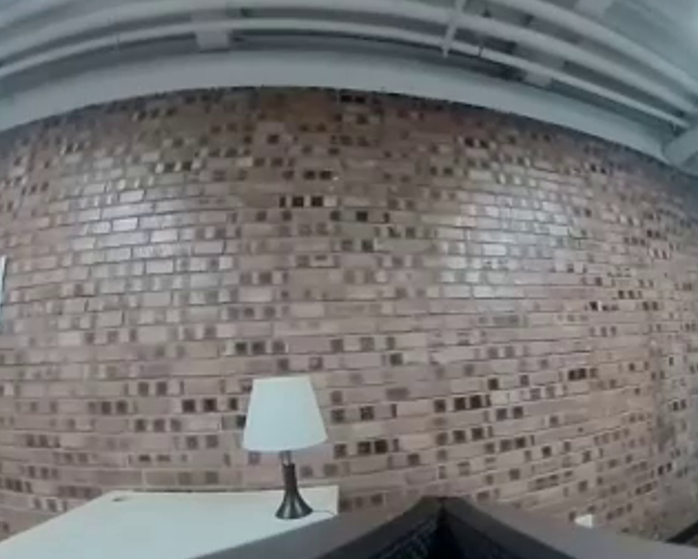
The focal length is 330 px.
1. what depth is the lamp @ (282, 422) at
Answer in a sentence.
Relative to the camera, the lamp @ (282, 422) sits at a depth of 0.77m.
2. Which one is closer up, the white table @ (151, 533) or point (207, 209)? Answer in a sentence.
For the white table @ (151, 533) versus point (207, 209), closer to the camera is the white table @ (151, 533).
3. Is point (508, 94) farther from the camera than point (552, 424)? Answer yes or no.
Yes.
